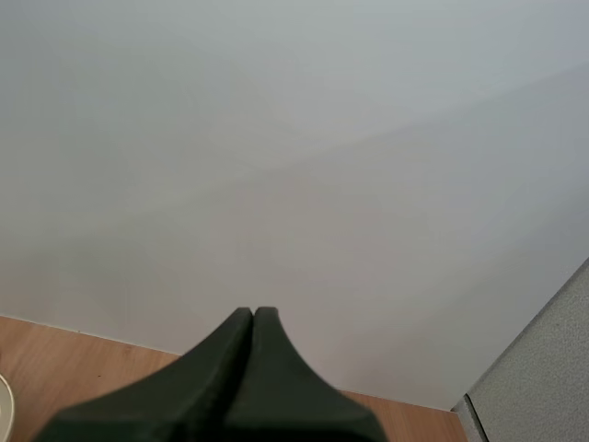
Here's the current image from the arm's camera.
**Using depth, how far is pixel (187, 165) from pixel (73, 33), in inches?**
Roughly 5.9 inches.

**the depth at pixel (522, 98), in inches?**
Roughly 13.3 inches.

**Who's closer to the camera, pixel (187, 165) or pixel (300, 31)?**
Pixel (300, 31).

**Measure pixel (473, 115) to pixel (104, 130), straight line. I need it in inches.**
Roughly 14.5 inches.

